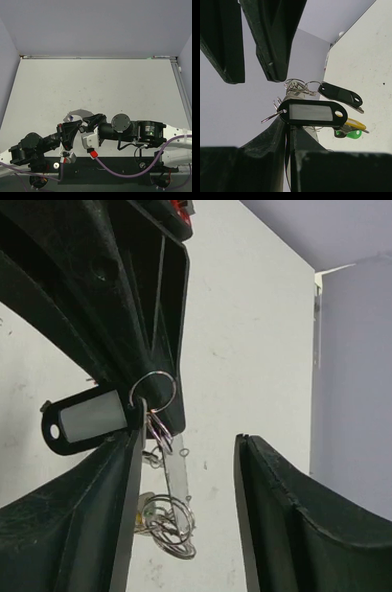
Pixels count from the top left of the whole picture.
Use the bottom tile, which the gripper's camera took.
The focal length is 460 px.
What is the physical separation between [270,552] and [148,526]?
113 mm

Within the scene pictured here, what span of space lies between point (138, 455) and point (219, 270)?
0.59 metres

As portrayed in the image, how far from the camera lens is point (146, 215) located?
0.513ft

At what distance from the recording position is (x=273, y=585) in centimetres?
8.3

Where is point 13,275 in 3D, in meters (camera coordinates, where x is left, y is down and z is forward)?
(0.057, -0.037, 0.140)

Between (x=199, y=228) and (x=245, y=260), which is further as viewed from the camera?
(x=245, y=260)

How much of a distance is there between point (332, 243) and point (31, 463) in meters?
0.71

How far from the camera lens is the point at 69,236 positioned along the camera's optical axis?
5.02 inches

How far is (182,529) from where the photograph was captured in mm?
193

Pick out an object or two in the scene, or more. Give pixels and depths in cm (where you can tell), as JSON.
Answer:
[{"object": "hoop", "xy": [170, 525]}, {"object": "labelled tag", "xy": [90, 419], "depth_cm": 17.3}]

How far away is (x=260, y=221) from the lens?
79.8 centimetres

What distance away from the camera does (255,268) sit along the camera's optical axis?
768 mm

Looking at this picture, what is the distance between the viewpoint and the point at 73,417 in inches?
6.92

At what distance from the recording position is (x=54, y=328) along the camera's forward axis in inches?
6.15

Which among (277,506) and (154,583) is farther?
(154,583)

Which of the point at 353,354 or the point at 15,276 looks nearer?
the point at 15,276

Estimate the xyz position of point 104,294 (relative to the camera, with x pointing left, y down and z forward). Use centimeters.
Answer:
(2.9, -3.3, 14.5)

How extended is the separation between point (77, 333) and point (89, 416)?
0.03 meters
